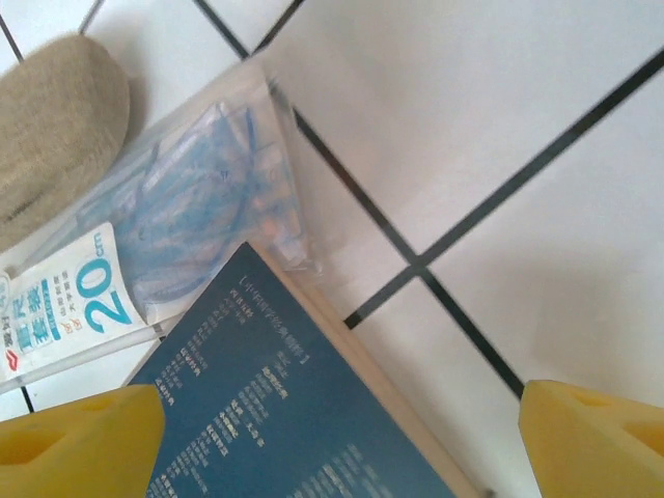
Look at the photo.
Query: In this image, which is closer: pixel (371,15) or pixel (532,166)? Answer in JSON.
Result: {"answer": "pixel (532,166)"}
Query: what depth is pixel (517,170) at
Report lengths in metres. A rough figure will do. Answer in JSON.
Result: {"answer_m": 0.11}
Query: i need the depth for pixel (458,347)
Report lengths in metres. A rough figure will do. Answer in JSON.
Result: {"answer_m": 0.12}
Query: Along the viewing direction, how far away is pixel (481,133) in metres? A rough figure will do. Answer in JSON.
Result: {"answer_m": 0.12}
